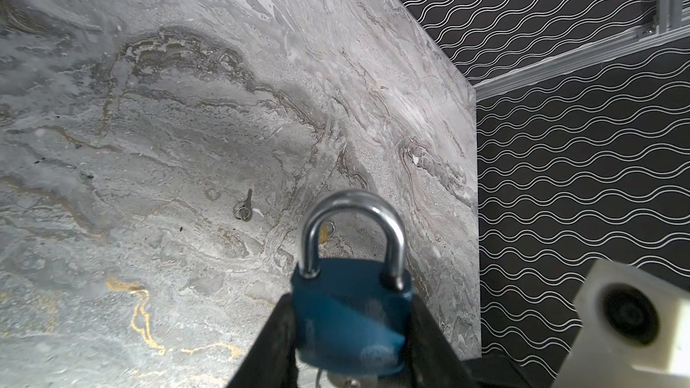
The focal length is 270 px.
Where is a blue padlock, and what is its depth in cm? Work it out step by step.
Pixel: (350, 296)
Endpoints: (351, 190), (351, 375)
Size in pixels = 375 - 190 = 185 px
Physical size ≈ 5.4 cm
Distance = focal length × physical size / size in pixels = 270 × 5.4 / 185 = 7.9 cm
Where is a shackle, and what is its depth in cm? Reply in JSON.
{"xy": [361, 200], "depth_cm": 7.2}
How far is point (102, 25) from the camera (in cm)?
22.4
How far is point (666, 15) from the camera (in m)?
0.526
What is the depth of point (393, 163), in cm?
47.5
